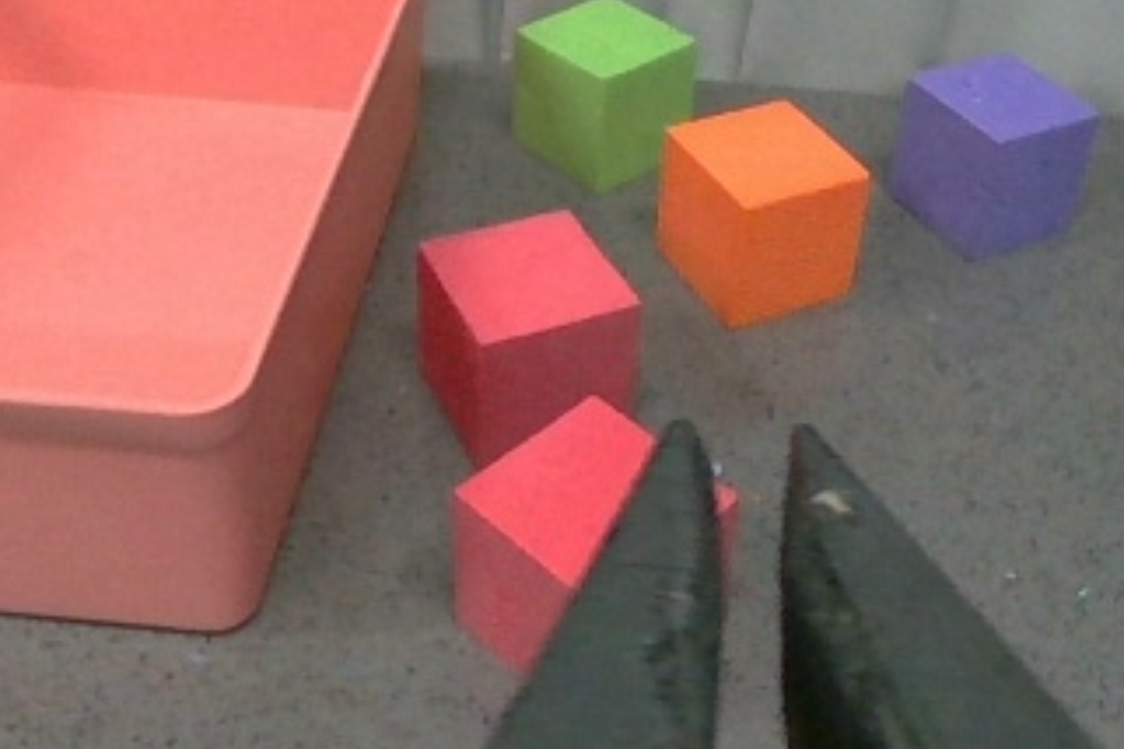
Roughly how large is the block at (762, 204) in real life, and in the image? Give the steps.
Real size ≈ 8.6 cm
Endpoints: (735, 108), (793, 310)
Size in pixels = √((793 - 735)² + (310 - 108)²) = 210 px
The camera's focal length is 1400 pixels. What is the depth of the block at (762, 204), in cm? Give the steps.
Depth = focal length · real size / size in pixels = 1400 · 8.6 / 210 = 57.3 cm
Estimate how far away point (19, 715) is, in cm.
39.5
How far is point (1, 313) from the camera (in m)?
0.545
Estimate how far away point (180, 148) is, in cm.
64.9
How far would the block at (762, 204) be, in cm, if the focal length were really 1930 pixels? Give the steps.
Depth = focal length · real size / size in pixels = 1930 · 8.6 / 210 = 79.0 cm
